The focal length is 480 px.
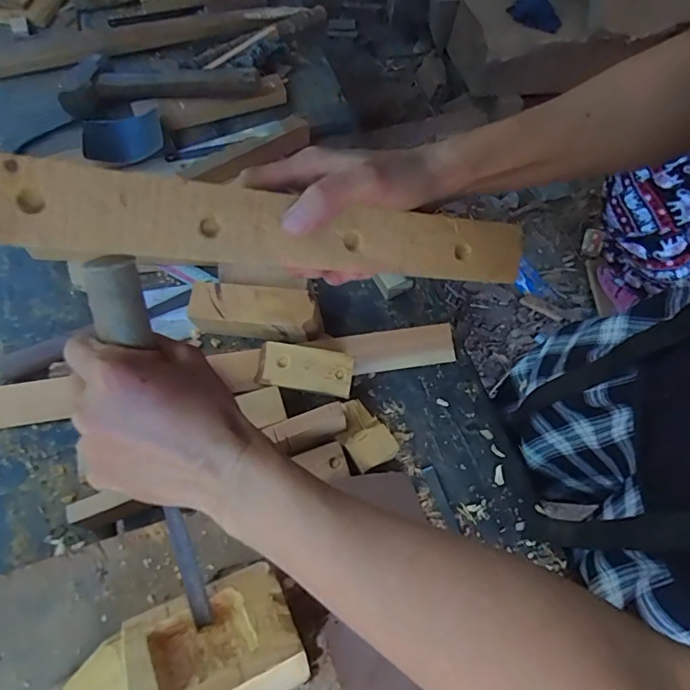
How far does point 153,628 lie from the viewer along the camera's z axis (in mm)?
308

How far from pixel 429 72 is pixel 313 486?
1812mm

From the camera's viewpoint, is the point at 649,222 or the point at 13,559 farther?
the point at 649,222

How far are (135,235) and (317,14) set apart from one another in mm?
836

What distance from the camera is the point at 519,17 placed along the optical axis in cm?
131.5

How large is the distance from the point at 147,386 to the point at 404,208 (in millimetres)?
186

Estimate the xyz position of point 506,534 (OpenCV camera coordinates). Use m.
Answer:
(0.172, 0.200, 0.537)

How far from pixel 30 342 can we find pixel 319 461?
39.3cm

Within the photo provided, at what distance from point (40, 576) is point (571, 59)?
162.2 centimetres

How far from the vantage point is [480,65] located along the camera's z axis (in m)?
1.36

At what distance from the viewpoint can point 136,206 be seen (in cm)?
23.3

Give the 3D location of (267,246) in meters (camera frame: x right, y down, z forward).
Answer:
(-0.045, -0.057, 0.270)

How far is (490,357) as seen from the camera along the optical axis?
4.295ft

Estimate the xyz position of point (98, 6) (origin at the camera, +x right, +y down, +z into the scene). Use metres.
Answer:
(-0.473, -0.650, 0.848)

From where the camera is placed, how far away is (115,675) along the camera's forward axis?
0.29 meters

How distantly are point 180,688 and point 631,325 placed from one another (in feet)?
1.51

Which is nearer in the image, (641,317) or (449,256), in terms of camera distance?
(449,256)

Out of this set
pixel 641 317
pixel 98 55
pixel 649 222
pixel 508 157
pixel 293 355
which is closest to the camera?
pixel 508 157

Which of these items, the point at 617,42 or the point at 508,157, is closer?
the point at 508,157

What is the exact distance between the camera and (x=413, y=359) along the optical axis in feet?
2.00

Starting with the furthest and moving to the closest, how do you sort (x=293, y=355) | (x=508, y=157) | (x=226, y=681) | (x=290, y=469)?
(x=293, y=355) → (x=508, y=157) → (x=226, y=681) → (x=290, y=469)

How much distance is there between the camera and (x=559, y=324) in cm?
138.2

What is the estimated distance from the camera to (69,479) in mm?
521
